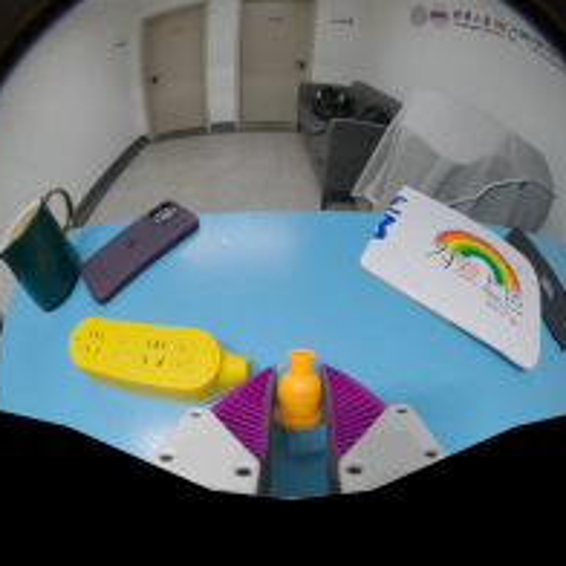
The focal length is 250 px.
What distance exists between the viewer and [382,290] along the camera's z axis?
0.26m

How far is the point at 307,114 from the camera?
207.2 centimetres

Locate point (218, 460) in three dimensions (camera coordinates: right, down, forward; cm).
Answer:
(-2.3, 6.2, 6.9)

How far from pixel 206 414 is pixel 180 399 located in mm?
94

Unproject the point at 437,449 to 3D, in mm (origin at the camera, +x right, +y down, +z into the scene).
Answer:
(54, 61, 62)

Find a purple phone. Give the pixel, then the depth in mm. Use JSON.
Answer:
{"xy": [142, 238], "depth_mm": 271}

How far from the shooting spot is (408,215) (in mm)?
329

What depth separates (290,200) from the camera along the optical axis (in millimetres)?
1772

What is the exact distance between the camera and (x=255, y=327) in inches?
8.85

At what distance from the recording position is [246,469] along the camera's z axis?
0.222 ft

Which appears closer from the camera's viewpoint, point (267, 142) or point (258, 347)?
point (258, 347)

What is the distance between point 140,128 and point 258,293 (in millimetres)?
3545

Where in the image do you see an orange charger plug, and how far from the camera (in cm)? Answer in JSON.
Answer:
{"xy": [298, 394], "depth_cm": 13.5}

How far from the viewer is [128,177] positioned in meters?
2.06

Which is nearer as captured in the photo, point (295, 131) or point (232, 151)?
point (232, 151)

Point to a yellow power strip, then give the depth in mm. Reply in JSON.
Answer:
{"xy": [157, 356], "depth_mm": 169}

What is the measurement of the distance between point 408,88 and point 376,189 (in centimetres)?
143.2

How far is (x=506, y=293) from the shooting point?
234 millimetres

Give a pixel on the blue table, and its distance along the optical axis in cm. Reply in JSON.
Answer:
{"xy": [287, 281], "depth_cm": 25.7}

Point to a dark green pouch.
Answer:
(38, 249)

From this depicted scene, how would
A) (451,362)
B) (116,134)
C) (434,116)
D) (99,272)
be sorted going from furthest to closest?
1. (116,134)
2. (434,116)
3. (99,272)
4. (451,362)

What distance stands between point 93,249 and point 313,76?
318.6 centimetres
